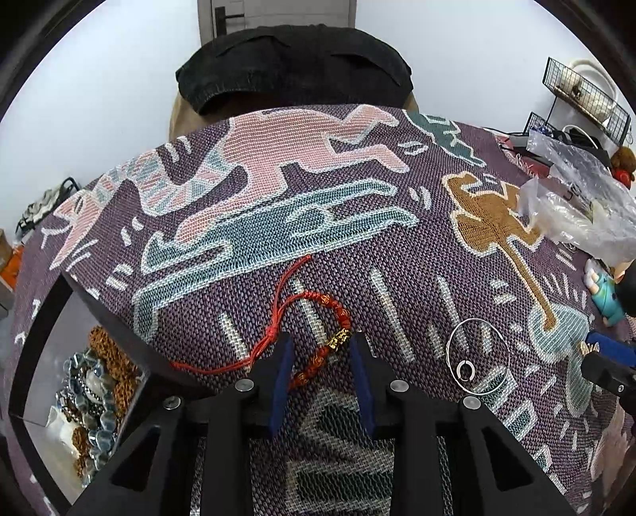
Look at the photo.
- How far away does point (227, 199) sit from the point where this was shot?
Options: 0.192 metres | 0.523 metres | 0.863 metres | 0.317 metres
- 0.192 metres
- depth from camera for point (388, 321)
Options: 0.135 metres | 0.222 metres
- 0.135 metres
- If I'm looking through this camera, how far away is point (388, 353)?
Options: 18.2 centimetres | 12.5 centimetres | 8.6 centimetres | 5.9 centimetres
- 12.5 centimetres
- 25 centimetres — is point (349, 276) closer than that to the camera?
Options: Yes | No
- Yes
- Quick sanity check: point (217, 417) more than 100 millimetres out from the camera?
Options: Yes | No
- No
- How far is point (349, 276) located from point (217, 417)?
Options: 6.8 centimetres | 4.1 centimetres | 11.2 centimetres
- 11.2 centimetres
